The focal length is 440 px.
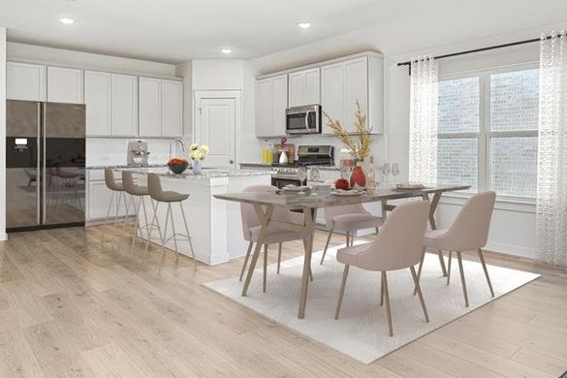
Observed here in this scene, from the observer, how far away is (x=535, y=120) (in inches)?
170

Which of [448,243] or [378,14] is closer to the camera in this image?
[448,243]

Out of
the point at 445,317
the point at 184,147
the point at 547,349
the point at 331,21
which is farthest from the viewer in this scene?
the point at 184,147

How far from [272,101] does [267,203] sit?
4.38 metres

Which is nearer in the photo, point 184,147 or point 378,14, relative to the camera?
point 378,14

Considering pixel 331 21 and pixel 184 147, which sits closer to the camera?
pixel 331 21

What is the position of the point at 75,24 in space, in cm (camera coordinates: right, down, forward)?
(-255, -202, 543)

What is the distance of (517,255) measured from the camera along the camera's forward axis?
4.54 m

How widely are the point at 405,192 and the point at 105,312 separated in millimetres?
2342

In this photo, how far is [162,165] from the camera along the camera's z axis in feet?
25.0

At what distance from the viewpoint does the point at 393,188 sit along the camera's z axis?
3692mm

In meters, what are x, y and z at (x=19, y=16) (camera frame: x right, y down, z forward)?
(-3.01, -1.98, 5.08)

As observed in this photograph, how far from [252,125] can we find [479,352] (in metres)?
5.54

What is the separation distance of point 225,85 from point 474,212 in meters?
5.24

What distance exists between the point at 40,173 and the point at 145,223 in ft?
5.77

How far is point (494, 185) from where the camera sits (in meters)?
4.72

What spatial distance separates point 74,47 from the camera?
22.1 ft

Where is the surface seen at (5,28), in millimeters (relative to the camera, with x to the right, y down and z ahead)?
(-3449, -2005, 5547)

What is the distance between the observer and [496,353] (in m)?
2.52

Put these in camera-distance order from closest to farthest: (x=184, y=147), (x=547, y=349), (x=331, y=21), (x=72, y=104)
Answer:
1. (x=547, y=349)
2. (x=331, y=21)
3. (x=72, y=104)
4. (x=184, y=147)

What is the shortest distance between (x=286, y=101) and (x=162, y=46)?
202 cm

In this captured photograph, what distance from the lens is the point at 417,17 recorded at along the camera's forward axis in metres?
5.06

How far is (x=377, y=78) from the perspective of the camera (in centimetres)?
554
